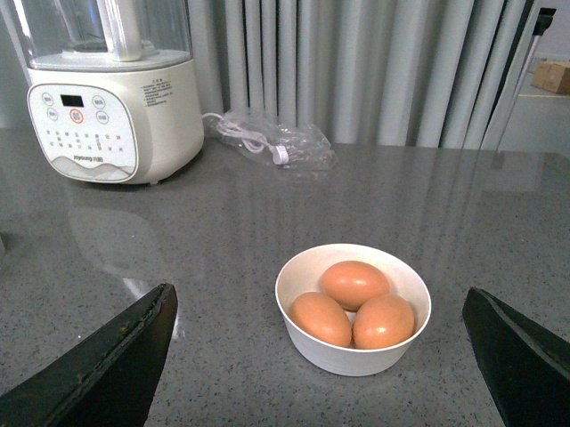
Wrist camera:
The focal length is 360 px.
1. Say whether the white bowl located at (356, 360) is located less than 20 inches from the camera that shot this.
yes
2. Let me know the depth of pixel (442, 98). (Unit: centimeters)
roughly 64.0 centimeters
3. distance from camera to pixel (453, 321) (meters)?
roughly 0.305 meters
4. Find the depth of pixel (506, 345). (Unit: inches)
roughly 3.3 inches
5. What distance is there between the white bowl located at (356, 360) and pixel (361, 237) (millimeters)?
roughly 197 millimeters
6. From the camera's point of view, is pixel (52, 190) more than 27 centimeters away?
yes
